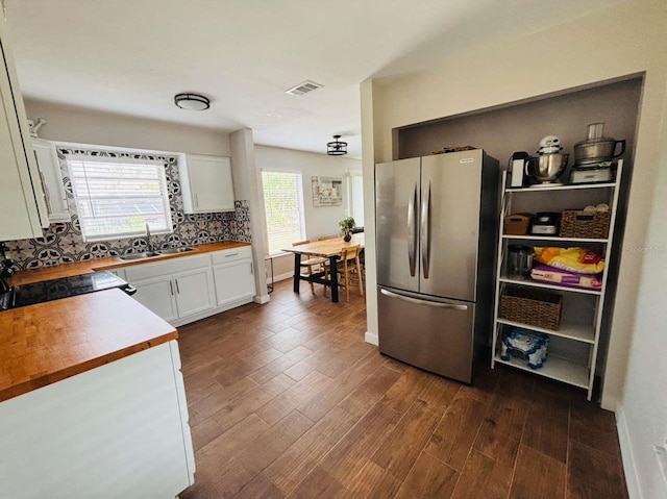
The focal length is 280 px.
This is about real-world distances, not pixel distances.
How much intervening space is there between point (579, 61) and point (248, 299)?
4007 millimetres

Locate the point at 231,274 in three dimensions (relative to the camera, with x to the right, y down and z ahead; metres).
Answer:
(-1.37, 0.34, 3.71)

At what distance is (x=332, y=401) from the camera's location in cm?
200

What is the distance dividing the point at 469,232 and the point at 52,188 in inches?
139

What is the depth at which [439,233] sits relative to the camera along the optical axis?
2012 mm

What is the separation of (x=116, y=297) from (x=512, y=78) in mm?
2977

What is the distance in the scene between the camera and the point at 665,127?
143cm

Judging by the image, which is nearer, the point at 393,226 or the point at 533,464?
the point at 533,464

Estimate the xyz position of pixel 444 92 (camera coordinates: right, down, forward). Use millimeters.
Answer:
(862, -1222, 2143)

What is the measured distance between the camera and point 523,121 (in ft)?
7.06

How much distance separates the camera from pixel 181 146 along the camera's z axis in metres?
3.49

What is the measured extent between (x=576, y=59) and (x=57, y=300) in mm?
3516

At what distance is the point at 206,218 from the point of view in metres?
3.97

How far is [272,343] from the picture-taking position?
9.38 ft

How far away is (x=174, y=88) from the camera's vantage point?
7.63ft

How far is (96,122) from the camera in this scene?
9.40 ft

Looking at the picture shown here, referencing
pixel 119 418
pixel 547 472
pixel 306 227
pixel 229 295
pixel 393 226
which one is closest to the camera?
pixel 119 418

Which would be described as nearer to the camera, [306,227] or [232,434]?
[232,434]

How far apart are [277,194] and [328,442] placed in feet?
13.5

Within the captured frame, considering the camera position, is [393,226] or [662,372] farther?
[393,226]

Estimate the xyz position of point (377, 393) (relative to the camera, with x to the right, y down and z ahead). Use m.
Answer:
(0.33, 1.08, 2.07)

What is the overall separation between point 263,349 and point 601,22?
11.1 feet

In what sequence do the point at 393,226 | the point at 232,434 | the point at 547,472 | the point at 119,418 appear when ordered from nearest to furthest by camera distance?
the point at 119,418 → the point at 547,472 → the point at 232,434 → the point at 393,226
